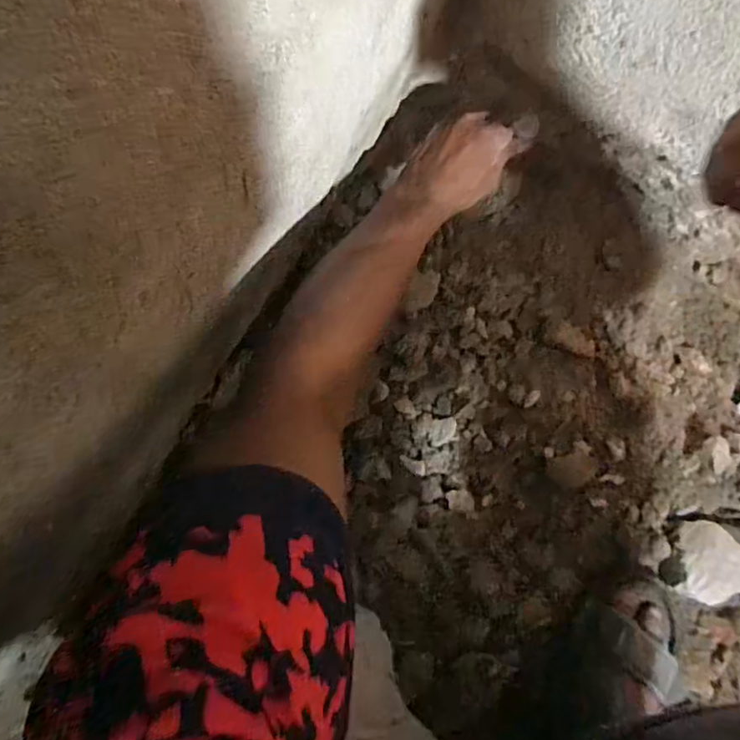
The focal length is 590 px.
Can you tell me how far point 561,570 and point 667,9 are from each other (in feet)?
1.68

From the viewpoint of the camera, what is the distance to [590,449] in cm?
64.5

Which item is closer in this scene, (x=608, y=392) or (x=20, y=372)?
(x=20, y=372)

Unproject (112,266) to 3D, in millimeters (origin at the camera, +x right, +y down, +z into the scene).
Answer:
(-80, -32, 176)

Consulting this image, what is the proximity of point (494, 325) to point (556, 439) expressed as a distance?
0.449 feet

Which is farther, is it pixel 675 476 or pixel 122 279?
pixel 675 476

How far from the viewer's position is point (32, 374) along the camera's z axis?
17.4cm

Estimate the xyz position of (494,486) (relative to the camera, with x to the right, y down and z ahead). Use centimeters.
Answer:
(13.1, 12.1, 64.8)

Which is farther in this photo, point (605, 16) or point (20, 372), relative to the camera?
point (605, 16)

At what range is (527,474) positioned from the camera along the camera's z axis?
2.130ft

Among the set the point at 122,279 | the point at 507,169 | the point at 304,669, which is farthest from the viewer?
the point at 507,169

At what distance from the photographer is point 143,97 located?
0.445 ft

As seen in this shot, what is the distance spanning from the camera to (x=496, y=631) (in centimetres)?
63.2

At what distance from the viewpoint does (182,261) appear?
233mm

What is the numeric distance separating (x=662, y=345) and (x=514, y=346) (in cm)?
17.2

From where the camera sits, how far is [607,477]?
64.5 cm

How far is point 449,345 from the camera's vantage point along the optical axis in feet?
2.09

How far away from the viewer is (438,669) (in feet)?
2.05

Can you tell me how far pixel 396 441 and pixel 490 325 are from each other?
0.523 feet

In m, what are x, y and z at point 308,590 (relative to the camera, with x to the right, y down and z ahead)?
(-0.024, 0.083, 0.230)

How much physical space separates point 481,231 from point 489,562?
0.35m

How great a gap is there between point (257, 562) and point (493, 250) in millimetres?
482

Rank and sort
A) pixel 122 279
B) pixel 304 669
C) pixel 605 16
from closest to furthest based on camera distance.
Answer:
pixel 122 279
pixel 304 669
pixel 605 16
